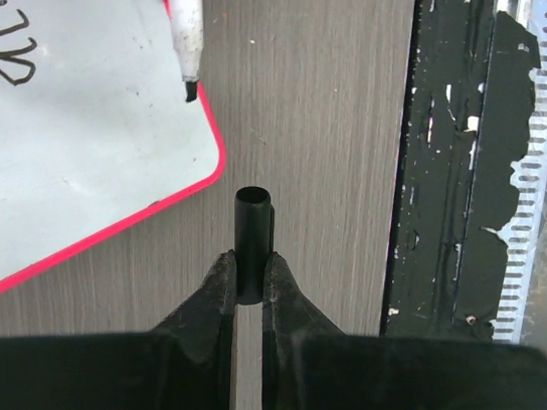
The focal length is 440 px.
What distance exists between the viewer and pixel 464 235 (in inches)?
15.33

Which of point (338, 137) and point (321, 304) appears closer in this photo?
point (338, 137)

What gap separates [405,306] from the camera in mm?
400

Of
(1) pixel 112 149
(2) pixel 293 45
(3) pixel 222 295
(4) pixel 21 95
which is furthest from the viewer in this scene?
(2) pixel 293 45

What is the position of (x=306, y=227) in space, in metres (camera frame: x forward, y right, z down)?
(0.381, 0.028, 0.020)

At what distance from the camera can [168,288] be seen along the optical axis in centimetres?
38.3

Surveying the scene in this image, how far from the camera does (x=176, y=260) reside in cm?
37.8

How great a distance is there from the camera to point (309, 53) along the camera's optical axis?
0.353m

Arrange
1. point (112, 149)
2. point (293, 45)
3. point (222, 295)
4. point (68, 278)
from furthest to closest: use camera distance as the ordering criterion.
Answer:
1. point (68, 278)
2. point (293, 45)
3. point (112, 149)
4. point (222, 295)

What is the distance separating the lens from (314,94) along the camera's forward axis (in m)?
0.360

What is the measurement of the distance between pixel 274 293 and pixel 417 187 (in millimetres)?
304

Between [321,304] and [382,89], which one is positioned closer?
[382,89]

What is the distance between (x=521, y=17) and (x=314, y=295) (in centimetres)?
28.7

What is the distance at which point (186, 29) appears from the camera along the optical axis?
10.5 centimetres

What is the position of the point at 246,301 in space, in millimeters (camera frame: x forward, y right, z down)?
(99, -6, 22)

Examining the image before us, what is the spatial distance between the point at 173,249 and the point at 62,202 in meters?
0.145

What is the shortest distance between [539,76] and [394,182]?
14.5cm

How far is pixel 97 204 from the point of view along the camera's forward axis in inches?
10.07

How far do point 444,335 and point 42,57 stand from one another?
39.2 cm

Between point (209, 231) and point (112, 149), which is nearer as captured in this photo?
point (112, 149)

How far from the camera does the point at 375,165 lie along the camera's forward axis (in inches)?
14.73

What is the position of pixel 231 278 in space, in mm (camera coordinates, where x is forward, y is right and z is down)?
(118, -12, 20)

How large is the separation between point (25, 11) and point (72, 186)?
0.331ft
